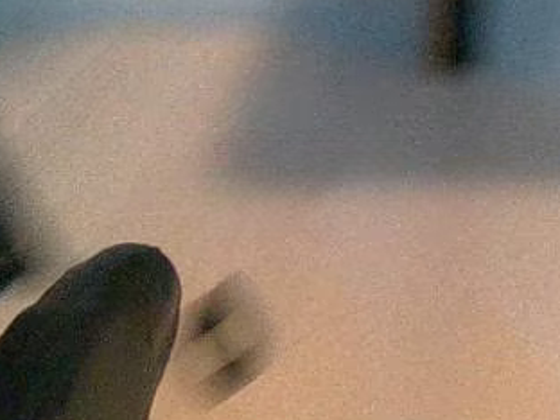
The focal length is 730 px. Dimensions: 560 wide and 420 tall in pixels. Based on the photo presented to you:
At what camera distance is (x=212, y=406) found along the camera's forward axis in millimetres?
197

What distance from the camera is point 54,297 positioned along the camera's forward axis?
0.276 feet

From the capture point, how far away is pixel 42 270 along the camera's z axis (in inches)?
9.85

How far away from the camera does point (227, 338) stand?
21.9cm

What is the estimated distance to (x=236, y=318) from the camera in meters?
0.226

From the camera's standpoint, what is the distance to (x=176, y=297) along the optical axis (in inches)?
4.09

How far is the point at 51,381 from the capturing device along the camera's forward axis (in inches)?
2.68
